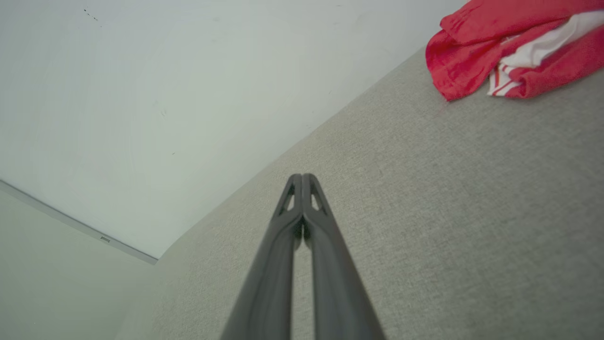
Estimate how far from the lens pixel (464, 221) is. 16.0 cm
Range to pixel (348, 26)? 52.3 cm
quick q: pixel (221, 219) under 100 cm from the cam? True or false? True
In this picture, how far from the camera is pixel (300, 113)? 64.5 cm
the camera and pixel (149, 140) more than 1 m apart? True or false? False
